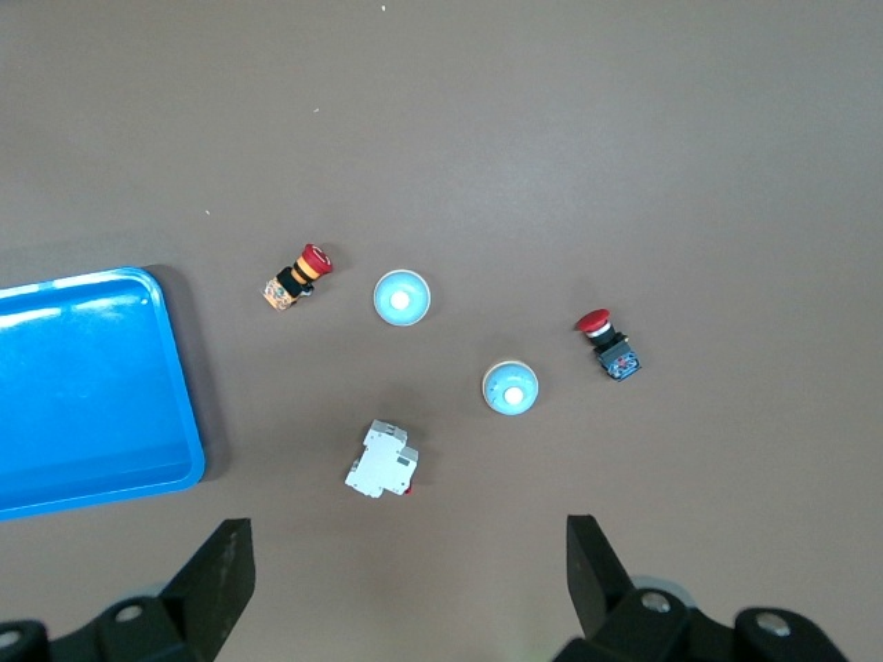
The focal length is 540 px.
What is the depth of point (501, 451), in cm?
63.7
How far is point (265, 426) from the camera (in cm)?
63.6
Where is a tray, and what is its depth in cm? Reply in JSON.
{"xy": [97, 413], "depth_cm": 63.3}
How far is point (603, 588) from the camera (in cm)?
11.5
